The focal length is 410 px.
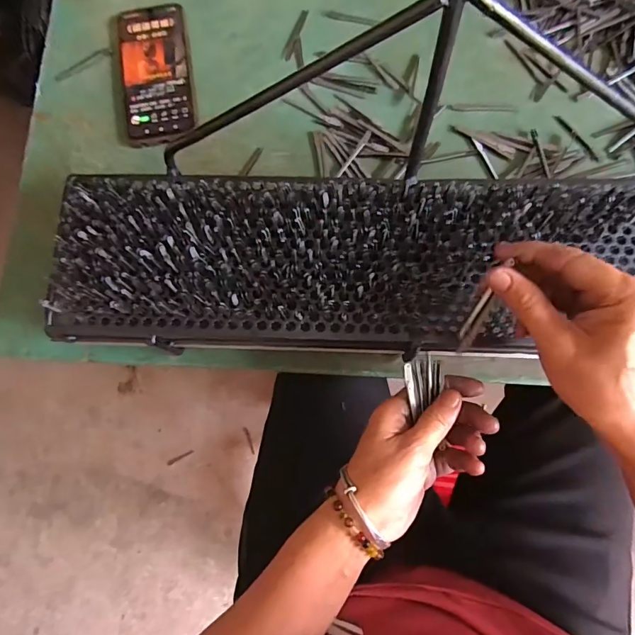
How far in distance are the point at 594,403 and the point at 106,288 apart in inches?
13.97

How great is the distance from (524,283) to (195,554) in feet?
3.253

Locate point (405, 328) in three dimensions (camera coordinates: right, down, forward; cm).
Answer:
(7.1, 1.0, 32.7)

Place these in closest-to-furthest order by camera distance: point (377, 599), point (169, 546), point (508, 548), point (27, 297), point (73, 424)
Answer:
1. point (377, 599)
2. point (508, 548)
3. point (27, 297)
4. point (169, 546)
5. point (73, 424)

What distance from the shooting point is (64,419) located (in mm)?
1052

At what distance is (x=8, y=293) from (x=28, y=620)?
988mm

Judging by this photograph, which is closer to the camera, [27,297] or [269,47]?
[27,297]

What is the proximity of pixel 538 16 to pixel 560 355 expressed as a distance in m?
0.426

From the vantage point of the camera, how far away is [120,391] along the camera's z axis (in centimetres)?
104.4

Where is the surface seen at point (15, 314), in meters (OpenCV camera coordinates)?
(-0.291, -0.001, 0.421)

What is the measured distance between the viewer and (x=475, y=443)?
0.274 m

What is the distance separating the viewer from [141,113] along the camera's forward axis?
468 millimetres

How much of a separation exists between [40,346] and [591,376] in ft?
1.549

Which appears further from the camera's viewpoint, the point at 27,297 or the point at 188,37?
the point at 188,37

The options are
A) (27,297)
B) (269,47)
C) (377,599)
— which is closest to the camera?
(377,599)

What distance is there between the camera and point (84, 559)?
999mm

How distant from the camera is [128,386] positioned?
104.5 centimetres

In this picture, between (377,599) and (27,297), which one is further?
(27,297)

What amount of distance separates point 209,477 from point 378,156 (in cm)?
82.9

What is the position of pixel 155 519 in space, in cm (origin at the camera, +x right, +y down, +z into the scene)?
(-38.4, 48.3, 97.2)

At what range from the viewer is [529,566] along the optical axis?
0.364 meters

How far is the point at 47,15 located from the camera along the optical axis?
516 mm

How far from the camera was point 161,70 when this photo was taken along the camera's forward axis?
1.582ft
